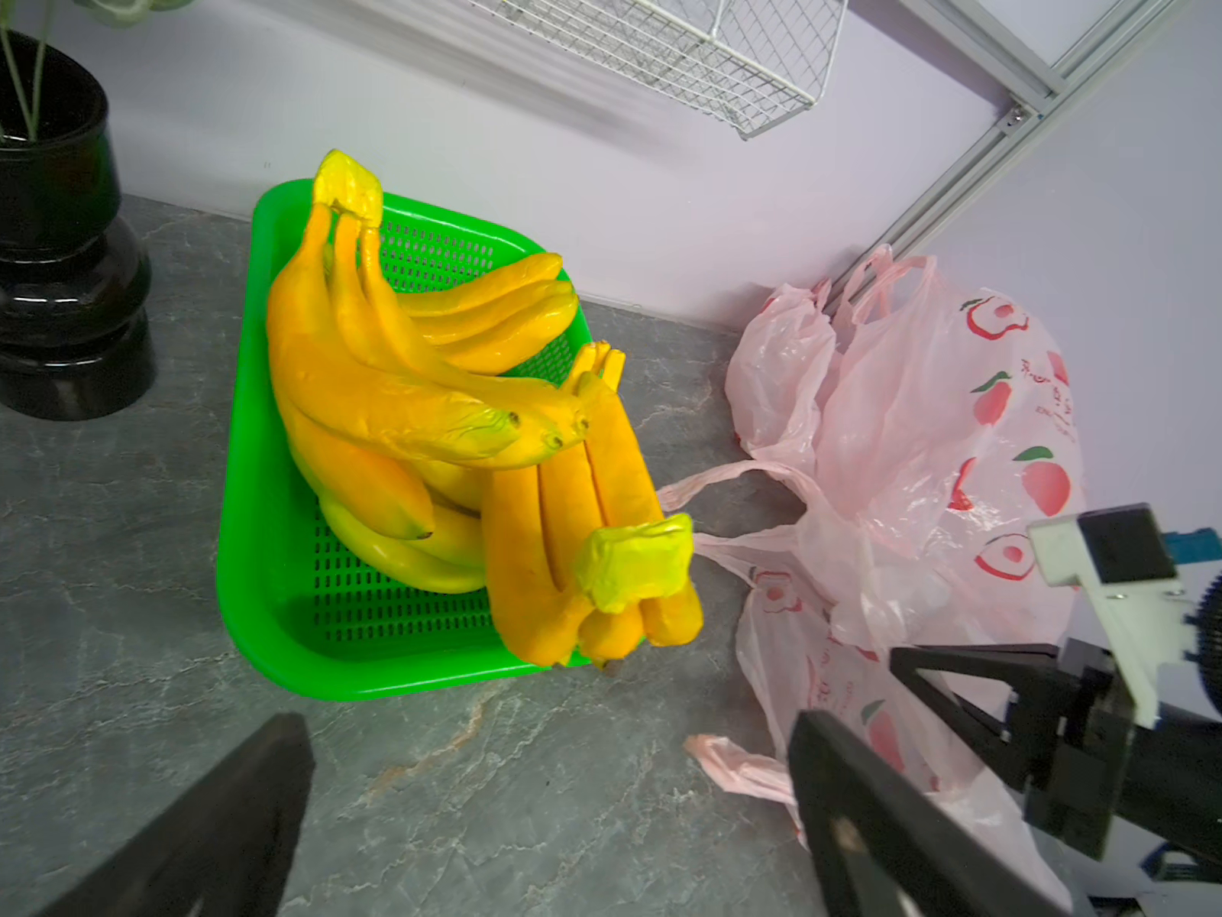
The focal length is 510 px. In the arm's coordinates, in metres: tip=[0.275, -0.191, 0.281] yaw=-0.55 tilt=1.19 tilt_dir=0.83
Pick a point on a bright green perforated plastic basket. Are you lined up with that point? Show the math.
Bright green perforated plastic basket: pixel (251, 540)
Spot straight below the gripper: (330, 843)
Error right in the picture: about -0.078 m
Error up in the picture: about 0.108 m
Picture right, in the arm's axes = (cos(yaw), sin(yaw)) = (cos(-0.55), sin(-0.55)) = (0.853, -0.523)
Picture up, in the arm's axes = (-sin(yaw), cos(yaw)) = (0.523, 0.853)
Move = error right * picture right + error up * picture up = -0.078 * (0.853, -0.523) + 0.108 * (0.523, 0.853) = (-0.010, 0.133) m
Target = tip + move = (0.275, -0.191) + (-0.010, 0.133) = (0.265, -0.058) m
Length of the move = sqrt((-0.010)^2 + 0.133^2) = 0.133 m
Lined up (within 0.02 m)? 0.133 >= 0.02, so no
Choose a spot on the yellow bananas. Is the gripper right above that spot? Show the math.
Yellow bananas: pixel (404, 399)
Spot straight below the gripper: (330, 843)
Error right in the picture: about -0.031 m, ignoring height (the point only appears right of the landing spot because of the viewpoint)
Error up in the picture: about 0.130 m
Picture right, in the arm's axes = (cos(yaw), sin(yaw)) = (cos(-0.55), sin(-0.55)) = (0.853, -0.523)
Picture up, in the arm's axes = (-sin(yaw), cos(yaw)) = (0.523, 0.853)
Move = error right * picture right + error up * picture up = -0.031 * (0.853, -0.523) + 0.130 * (0.523, 0.853) = (0.042, 0.127) m
Target = tip + move = (0.275, -0.191) + (0.042, 0.127) = (0.317, -0.064) m
Length of the move = sqrt(0.042^2 + 0.127^2) = 0.134 m
Lined up (within 0.02 m)? 0.134 >= 0.02, so no
